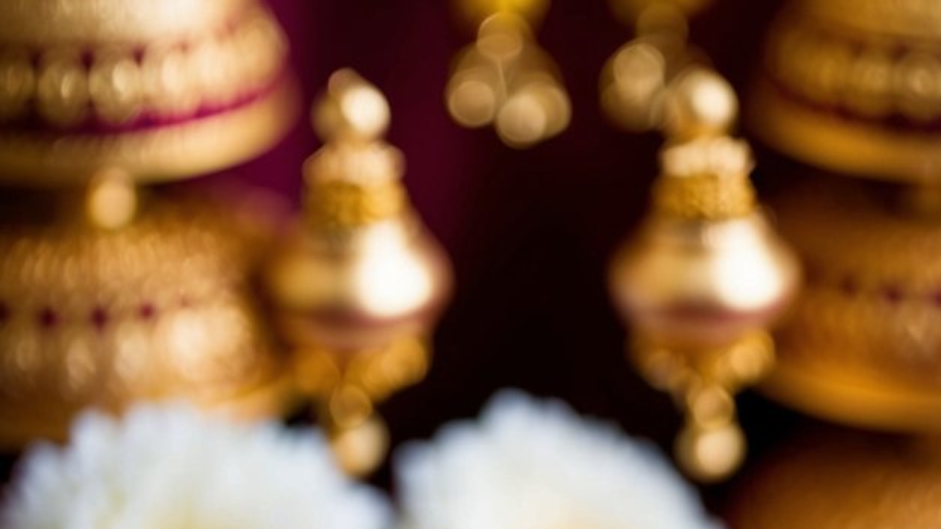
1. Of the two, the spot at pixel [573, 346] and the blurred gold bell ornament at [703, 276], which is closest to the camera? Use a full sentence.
Between the spot at pixel [573, 346] and the blurred gold bell ornament at [703, 276], the lens is nearest to the blurred gold bell ornament at [703, 276].
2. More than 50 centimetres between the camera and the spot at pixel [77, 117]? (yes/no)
yes
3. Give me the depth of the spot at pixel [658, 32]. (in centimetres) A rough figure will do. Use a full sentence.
The distance from the camera to the spot at pixel [658, 32] comes out to 102 centimetres.
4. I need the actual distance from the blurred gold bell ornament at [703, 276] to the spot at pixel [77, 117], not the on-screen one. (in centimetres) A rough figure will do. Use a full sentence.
The estimated distance from the spot at pixel [77, 117] to the blurred gold bell ornament at [703, 276] is 16 centimetres.
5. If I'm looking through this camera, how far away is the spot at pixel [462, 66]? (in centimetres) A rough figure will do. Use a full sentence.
Looking through the camera, the spot at pixel [462, 66] is about 101 centimetres away.
